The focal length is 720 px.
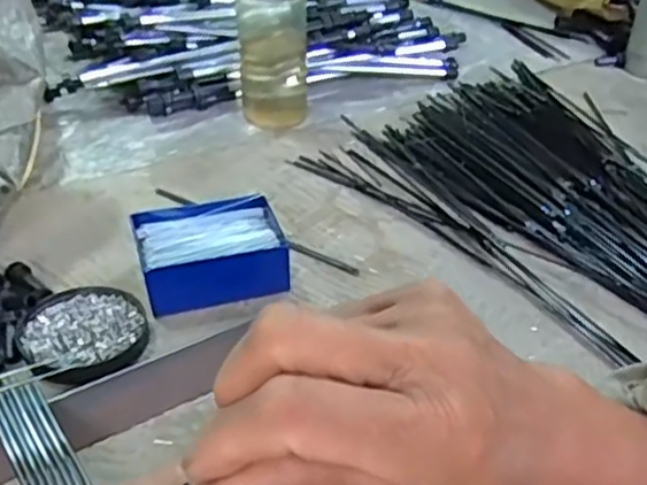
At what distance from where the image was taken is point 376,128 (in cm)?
82.9

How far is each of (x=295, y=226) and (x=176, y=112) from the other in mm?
249

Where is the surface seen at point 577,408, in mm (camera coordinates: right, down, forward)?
(87, 57, 236)

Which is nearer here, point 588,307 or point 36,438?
point 36,438

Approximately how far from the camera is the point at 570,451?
8.62 inches

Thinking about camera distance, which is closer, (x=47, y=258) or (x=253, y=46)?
(x=47, y=258)

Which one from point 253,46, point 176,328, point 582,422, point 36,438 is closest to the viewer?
point 582,422

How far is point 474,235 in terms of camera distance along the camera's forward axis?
0.66 metres

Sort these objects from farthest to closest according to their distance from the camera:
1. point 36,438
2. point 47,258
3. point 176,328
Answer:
point 47,258 > point 176,328 > point 36,438

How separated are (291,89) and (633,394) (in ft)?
1.99

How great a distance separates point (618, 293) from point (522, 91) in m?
0.37

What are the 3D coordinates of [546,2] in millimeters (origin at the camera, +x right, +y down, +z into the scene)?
(368, -389, 1200)

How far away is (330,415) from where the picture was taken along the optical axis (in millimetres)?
173

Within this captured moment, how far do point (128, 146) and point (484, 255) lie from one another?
1.297 feet

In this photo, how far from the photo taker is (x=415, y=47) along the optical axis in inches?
36.88

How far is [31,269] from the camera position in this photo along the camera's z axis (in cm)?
62.0

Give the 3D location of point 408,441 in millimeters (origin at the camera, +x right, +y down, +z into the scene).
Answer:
(21, 49, 171)

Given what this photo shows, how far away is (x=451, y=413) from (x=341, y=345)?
0.03 metres

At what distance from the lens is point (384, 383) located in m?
0.18

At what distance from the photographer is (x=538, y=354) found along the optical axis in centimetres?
55.0

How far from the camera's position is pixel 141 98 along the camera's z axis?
2.742ft

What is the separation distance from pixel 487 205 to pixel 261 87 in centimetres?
29.0

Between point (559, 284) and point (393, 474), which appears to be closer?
point (393, 474)
